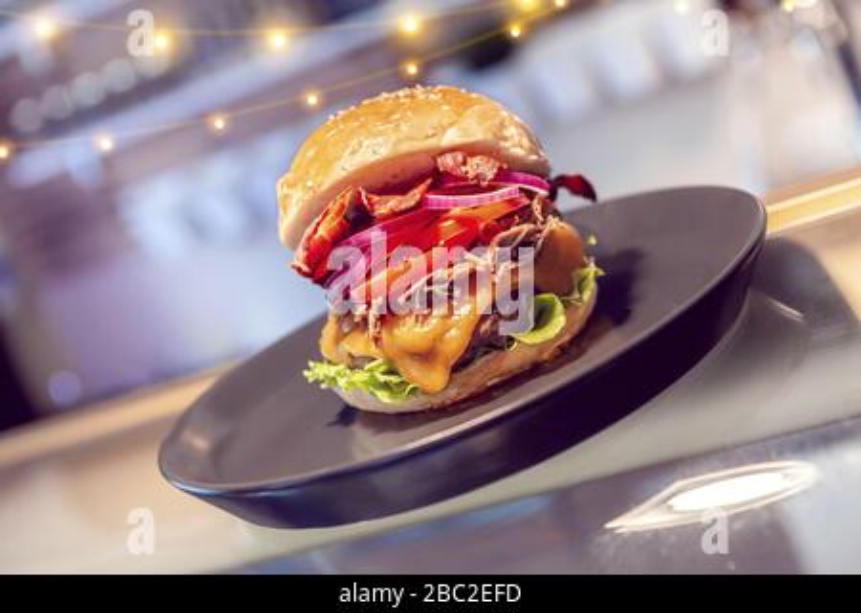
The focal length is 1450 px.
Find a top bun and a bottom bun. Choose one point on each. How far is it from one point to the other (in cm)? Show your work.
Top bun: pixel (398, 148), depth ≈ 58.5 cm
Bottom bun: pixel (481, 370), depth ≈ 57.5 cm
Difference in the image plane ≈ 9.5 cm
Depth difference = 58.5 − 57.5 = 1.0 cm
Straight-line distance = √(difference in the image plane² + depth difference²) = √(9.5² + 1.0²) = 9.6 cm
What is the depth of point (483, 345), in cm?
57.6
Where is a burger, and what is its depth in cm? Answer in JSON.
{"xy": [435, 248], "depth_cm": 57.8}
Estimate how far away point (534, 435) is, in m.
0.526
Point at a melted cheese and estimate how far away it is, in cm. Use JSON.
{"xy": [410, 343], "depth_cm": 57.4}
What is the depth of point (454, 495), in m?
0.535
